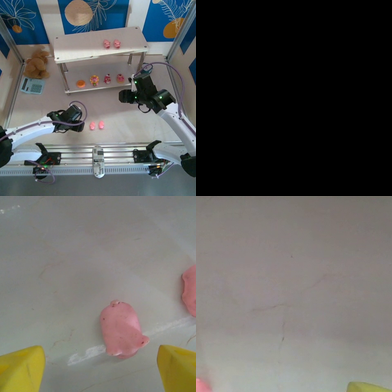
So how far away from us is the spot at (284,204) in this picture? 35 cm.
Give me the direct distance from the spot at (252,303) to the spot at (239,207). 11 cm.
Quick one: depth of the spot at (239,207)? 36 cm.
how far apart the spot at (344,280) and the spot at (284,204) 11 cm.
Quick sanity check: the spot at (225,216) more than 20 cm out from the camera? Yes.
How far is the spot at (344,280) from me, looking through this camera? 33 cm.
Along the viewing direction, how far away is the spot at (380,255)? 33 cm.
